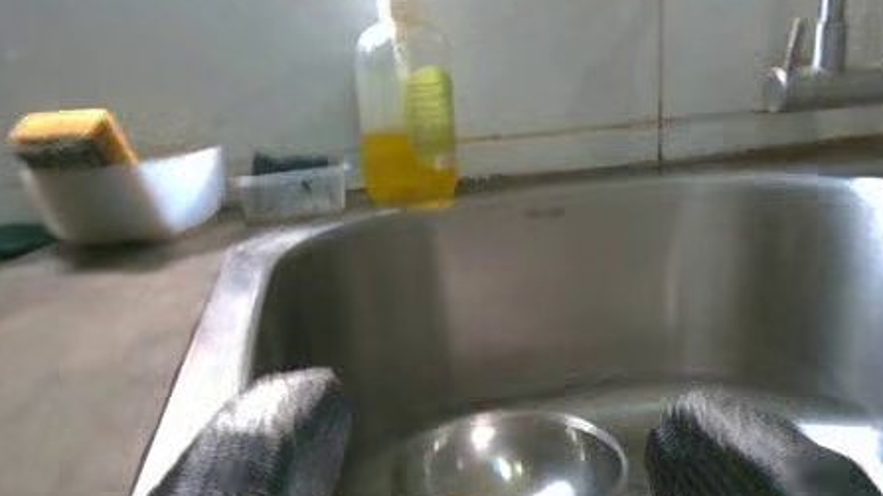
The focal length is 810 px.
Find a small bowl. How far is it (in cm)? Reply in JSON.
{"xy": [512, 469], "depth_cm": 54.8}
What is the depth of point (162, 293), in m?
0.431
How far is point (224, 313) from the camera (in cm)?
39.0
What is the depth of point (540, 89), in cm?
66.0
